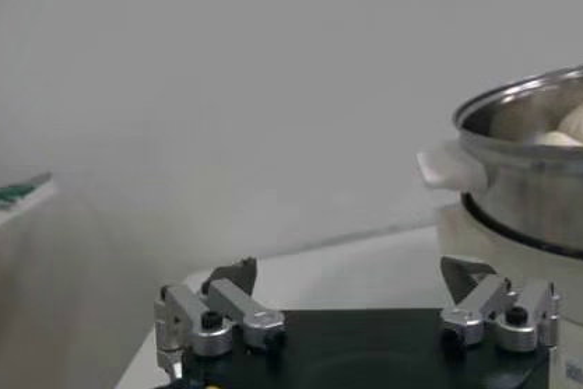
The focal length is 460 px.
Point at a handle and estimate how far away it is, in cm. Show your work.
Pixel: (453, 172)
Edge pixels: (422, 176), (477, 162)
Size in pixels = √((477 - 422)² + (176 - 162)²) = 57 px
True size ≈ 4.2 cm
Distance from the camera = focal length · true size / size in pixels = 460 · 4.2 / 57 = 33.9 cm
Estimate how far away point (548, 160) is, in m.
0.274
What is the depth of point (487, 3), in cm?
62.0
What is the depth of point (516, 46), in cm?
63.5
